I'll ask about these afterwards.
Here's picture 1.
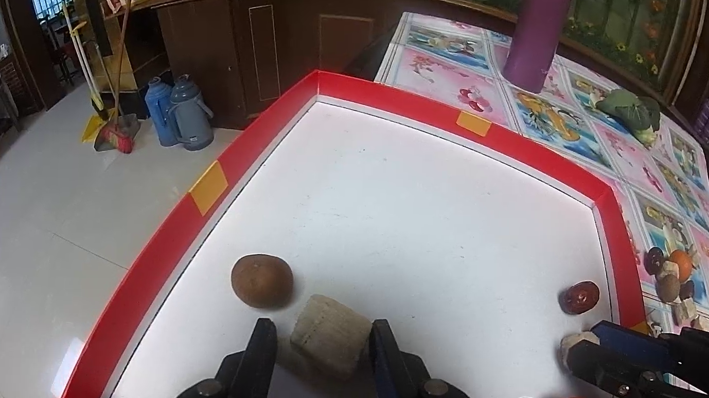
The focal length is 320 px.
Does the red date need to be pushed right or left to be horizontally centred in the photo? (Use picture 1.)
Left.
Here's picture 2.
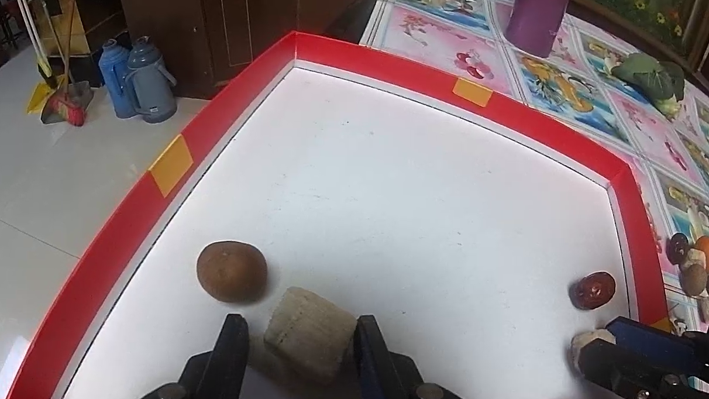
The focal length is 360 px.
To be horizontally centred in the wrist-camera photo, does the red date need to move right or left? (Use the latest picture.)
Left.
